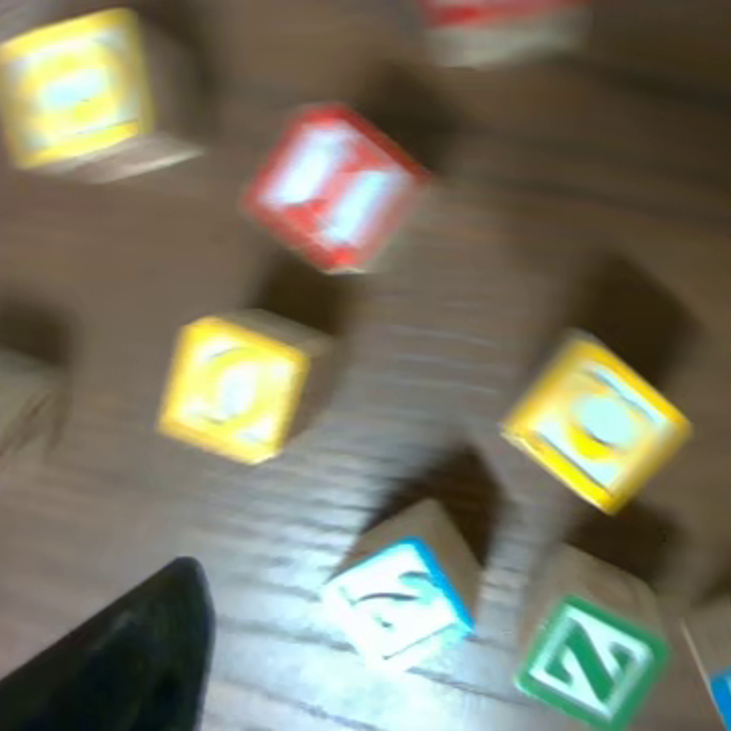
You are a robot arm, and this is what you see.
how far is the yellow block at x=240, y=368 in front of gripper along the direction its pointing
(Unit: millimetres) 75 mm
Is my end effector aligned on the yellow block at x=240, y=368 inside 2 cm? Nope
